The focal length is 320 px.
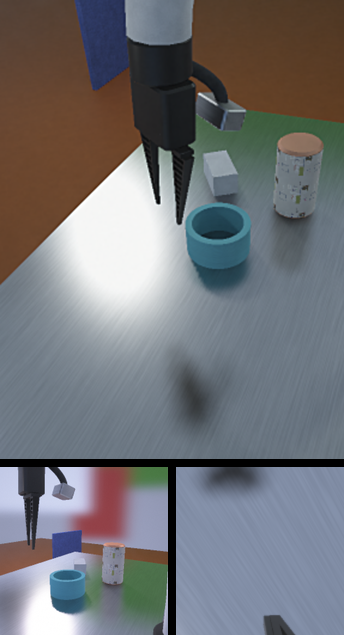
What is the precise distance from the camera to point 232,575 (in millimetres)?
262

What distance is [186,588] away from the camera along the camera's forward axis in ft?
0.865

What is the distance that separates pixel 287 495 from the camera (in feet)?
0.792

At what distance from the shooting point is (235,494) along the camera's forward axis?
0.782 ft

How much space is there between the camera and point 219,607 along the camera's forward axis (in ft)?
0.891

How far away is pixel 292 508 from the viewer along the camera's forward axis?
245 millimetres

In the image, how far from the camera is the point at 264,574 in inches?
10.36

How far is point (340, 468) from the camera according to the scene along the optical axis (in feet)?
0.778
